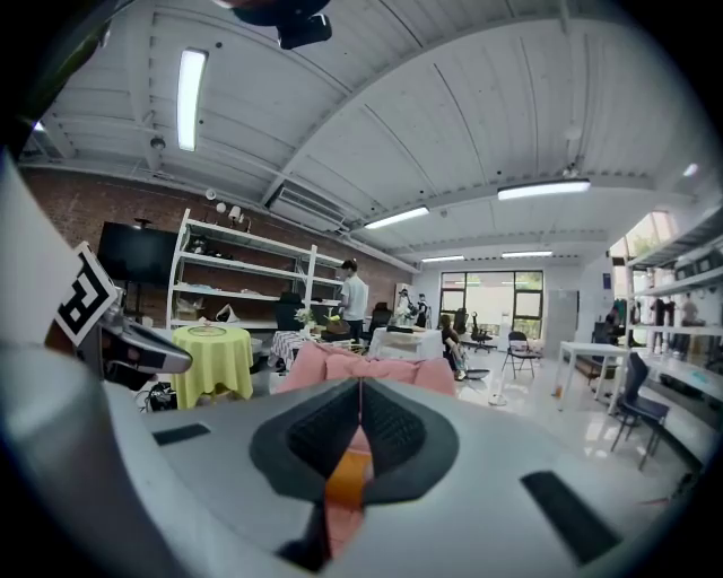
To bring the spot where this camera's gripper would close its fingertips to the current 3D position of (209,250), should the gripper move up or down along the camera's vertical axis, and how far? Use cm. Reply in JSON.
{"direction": "up", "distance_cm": 58.6}

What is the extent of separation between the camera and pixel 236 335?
110.2 cm

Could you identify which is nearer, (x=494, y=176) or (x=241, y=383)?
(x=241, y=383)

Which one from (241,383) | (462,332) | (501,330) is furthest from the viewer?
(462,332)

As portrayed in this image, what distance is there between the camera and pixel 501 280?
4348 mm

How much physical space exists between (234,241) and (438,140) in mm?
3030

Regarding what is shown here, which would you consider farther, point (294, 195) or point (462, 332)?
point (462, 332)

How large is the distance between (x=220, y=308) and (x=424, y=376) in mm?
2920

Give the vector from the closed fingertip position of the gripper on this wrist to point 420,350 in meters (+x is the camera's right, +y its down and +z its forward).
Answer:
(0.569, 0.536, 1.503)

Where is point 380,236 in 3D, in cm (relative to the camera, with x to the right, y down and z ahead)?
(40.3, -141.4, 424.1)

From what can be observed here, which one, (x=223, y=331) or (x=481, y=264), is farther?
(x=481, y=264)

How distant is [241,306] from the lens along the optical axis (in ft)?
7.973

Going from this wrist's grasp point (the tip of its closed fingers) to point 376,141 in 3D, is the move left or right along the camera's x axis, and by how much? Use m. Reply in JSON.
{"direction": "right", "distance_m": 0.145}

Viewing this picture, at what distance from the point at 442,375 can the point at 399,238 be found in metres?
4.128

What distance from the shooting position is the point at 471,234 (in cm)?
347.8

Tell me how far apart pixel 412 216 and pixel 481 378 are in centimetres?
286.4

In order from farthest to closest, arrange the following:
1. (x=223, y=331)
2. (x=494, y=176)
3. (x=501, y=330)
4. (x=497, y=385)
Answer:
(x=501, y=330) → (x=497, y=385) → (x=494, y=176) → (x=223, y=331)

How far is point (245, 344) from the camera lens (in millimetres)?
1100

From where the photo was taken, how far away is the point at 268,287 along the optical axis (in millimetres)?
2783

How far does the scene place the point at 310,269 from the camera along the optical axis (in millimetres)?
2759

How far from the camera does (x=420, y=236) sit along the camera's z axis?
4.037 metres

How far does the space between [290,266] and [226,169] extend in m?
1.982

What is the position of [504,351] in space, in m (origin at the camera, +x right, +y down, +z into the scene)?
(3.977, 1.708, 3.910)

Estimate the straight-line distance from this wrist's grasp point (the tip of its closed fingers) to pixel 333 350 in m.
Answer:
0.678

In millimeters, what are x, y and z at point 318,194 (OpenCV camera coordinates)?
(-764, -1599, 2542)

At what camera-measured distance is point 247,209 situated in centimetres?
245.0

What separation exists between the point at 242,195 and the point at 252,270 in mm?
1517
